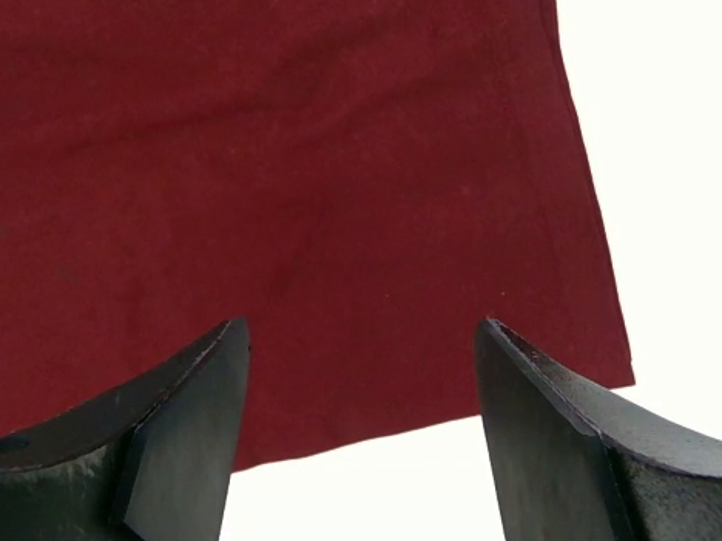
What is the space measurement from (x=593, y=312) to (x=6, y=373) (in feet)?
0.889

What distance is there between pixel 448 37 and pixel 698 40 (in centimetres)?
9.6

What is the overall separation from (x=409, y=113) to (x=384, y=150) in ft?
0.058

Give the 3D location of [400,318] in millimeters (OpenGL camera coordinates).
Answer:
(17, -21, -267)

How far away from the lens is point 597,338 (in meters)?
0.262

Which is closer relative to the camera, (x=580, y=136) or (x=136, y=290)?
(x=580, y=136)

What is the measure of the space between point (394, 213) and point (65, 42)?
0.498 feet

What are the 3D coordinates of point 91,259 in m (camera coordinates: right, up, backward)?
(-0.120, 0.005, -0.270)

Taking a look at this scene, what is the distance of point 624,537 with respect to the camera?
64 millimetres

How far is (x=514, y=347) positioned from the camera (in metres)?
0.120

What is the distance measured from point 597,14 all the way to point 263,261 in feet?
0.549

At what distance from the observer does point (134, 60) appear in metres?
0.245

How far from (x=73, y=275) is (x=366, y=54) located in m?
0.161

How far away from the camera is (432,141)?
0.808ft

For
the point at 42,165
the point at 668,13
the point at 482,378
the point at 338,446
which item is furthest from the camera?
the point at 338,446

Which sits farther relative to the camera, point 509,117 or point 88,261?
point 88,261

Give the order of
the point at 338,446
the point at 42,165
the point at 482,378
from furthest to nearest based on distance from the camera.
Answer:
the point at 338,446, the point at 42,165, the point at 482,378

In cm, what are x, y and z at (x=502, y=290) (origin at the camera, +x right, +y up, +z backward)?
(6.1, -0.9, -26.1)

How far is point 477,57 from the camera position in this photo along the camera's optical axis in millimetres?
236

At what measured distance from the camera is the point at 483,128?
243mm

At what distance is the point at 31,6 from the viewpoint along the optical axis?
0.243m

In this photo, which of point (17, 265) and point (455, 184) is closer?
point (455, 184)

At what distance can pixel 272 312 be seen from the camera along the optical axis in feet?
0.888
